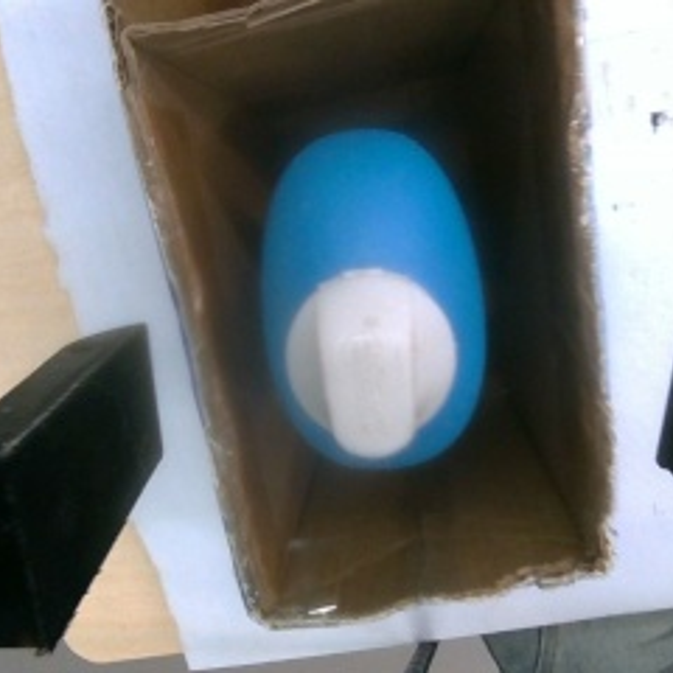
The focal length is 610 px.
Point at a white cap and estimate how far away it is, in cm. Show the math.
Location: (371, 343)
Edge pixels: (311, 297), (430, 416)
Span in pixels = √((430 - 311)² + (416 - 297)²) = 168 px
Actual span ≈ 3.2 cm
Depth = focal length × actual span / span in pixels = 610 × 3.2 / 168 = 11.6 cm
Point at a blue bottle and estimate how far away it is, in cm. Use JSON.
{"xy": [371, 270], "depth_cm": 12.2}
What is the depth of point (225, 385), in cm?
15.9
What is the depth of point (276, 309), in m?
0.132
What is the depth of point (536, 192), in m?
0.165
